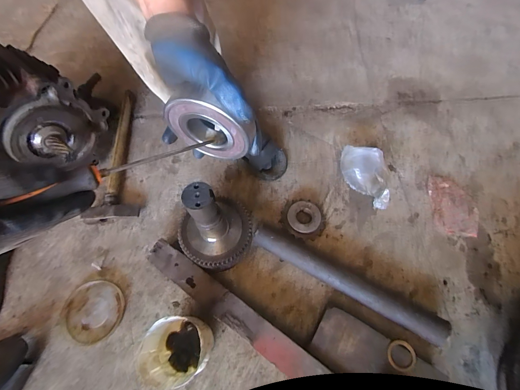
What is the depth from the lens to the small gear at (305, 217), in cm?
59.9
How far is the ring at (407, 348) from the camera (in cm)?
46.2
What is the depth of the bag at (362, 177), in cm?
63.4
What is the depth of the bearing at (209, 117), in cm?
32.4
